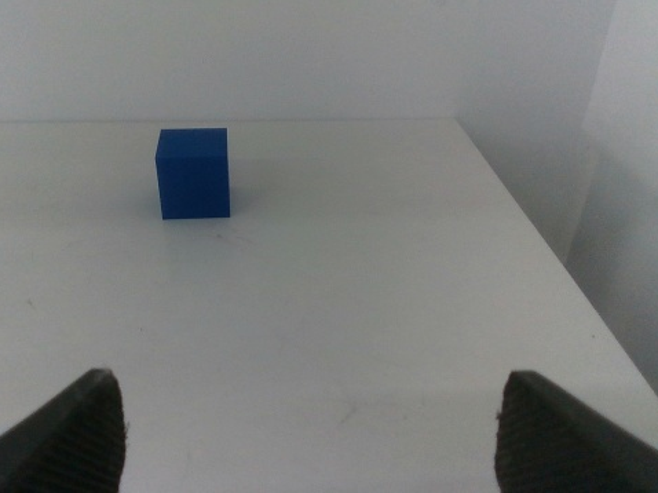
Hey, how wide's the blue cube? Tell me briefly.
About 50 millimetres across.
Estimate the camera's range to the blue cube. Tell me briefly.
Somewhere near 452 millimetres.
